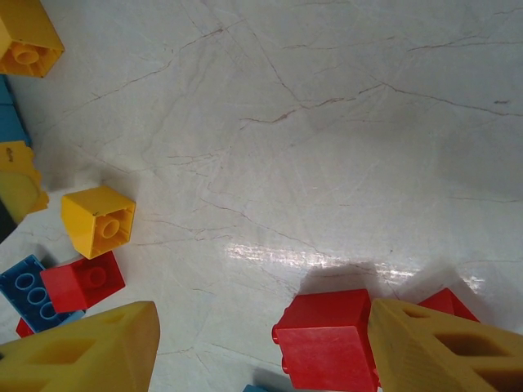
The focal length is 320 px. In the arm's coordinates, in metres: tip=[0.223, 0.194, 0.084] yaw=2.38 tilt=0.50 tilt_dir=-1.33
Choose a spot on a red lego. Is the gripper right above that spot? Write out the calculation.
Red lego: pixel (77, 285)
Spot straight below the gripper: (324, 239)
Error right in the image ≈ -0.152 m
Error up in the image ≈ -0.042 m
Image right, in the arm's axes = (cos(yaw), sin(yaw)) = (cos(2.38), sin(2.38)) = (-0.724, 0.690)
Image up, in the arm's axes = (-sin(yaw), cos(yaw)) = (-0.690, -0.724)
Move = error right · image right + error up · image up = -0.152 · (-0.724, 0.690) + (-0.042) · (-0.690, -0.724) = (0.139, -0.074) m
New position = tip + move = (0.223, 0.194) + (0.139, -0.074) = (0.362, 0.120) m
Distance to move = √(0.139² + (-0.074)²) = 0.157 m
Lined up (within 0.02 m)? 0.157 ≥ 0.02, so no
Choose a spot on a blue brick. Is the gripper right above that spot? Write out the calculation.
Blue brick: pixel (22, 287)
Spot straight below the gripper: (324, 239)
Error right in the image ≈ -0.231 m
Error up in the image ≈ -0.064 m
Image right, in the arm's axes = (cos(yaw), sin(yaw)) = (cos(2.38), sin(2.38)) = (-0.724, 0.690)
Image up, in the arm's axes = (-sin(yaw), cos(yaw)) = (-0.690, -0.724)
Move = error right · image right + error up · image up = -0.231 · (-0.724, 0.690) + (-0.064) · (-0.690, -0.724) = (0.211, -0.113) m
New position = tip + move = (0.223, 0.194) + (0.211, -0.113) = (0.434, 0.081) m
Distance to move = √(0.211² + (-0.113)²) = 0.239 m
Lined up (within 0.02 m)? 0.239 ≥ 0.02, so no
